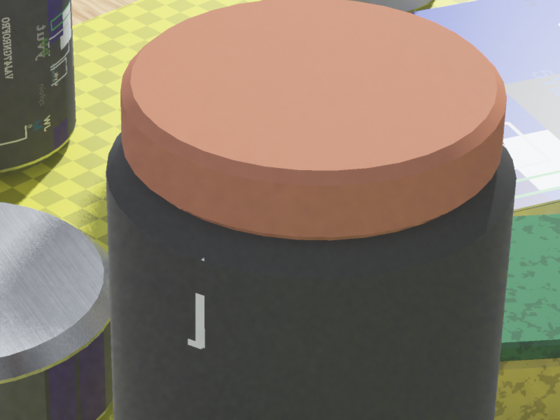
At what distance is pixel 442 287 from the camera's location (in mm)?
384

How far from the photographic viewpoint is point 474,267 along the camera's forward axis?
389mm

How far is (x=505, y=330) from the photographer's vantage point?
0.526 meters

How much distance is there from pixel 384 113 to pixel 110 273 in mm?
69

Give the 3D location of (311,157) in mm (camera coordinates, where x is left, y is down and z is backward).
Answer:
(-6, -10, -371)

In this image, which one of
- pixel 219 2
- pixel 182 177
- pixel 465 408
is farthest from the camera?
pixel 219 2

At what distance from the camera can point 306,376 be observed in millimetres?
385

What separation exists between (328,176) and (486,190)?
4.1cm

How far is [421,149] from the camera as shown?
0.374 meters

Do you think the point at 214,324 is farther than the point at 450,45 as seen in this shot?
No

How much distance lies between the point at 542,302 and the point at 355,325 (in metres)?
0.167

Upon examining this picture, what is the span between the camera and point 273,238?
14.77 inches

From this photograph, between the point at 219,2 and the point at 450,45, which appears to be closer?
the point at 450,45

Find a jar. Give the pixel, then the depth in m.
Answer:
(309, 219), 0.370 m

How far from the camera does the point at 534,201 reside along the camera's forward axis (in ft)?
2.008

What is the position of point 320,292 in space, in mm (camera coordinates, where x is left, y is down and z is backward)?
(-8, 15, -375)

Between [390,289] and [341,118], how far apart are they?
0.034m

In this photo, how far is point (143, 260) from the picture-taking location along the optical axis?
389 millimetres
